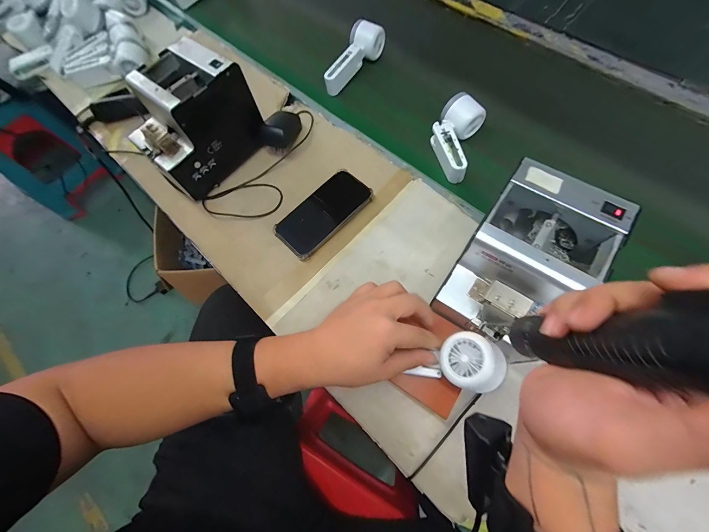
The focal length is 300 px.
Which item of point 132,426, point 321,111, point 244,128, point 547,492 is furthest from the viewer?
point 321,111

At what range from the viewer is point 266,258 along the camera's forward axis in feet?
1.576

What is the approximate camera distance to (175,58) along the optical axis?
0.491 metres

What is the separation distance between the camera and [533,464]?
0.178 m

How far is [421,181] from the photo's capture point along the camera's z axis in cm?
50.3

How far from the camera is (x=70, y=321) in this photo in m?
1.626

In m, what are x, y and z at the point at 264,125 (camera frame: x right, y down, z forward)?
(-0.160, -0.251, 0.542)

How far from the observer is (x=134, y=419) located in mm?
271

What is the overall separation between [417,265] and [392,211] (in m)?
0.099

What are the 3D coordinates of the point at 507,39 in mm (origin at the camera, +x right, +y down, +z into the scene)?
(343, -509, 679)

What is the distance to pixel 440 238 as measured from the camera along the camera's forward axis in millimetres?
472

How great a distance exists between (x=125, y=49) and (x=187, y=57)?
1.104 ft

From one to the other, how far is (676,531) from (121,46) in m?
1.197

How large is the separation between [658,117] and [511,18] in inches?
14.56

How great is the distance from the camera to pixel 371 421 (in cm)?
38.0

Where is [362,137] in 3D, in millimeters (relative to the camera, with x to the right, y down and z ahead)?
(15, -237, 559)

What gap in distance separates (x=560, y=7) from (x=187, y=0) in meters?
0.895

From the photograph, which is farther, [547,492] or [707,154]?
[707,154]

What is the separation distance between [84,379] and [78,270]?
5.419ft

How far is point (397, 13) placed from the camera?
30.97 inches

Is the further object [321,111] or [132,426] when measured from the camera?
[321,111]

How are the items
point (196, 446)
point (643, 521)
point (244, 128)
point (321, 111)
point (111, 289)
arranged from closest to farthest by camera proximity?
1. point (643, 521)
2. point (196, 446)
3. point (244, 128)
4. point (321, 111)
5. point (111, 289)

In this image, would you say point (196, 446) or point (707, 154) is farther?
point (707, 154)
